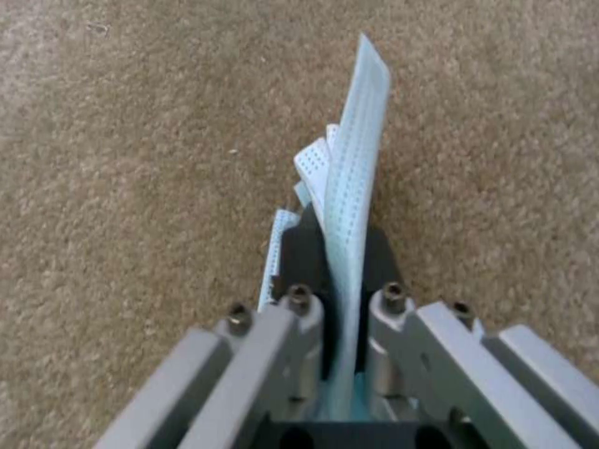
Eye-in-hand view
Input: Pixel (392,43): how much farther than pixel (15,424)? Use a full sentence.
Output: Seen from the camera, pixel (392,43) lies further off than pixel (15,424) by about 4.0 cm.
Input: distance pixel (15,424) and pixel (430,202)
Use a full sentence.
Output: The estimated distance from pixel (430,202) to pixel (15,424) is 18.0 cm.
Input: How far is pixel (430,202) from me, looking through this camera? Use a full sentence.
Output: Pixel (430,202) is at a depth of 13.0 cm.
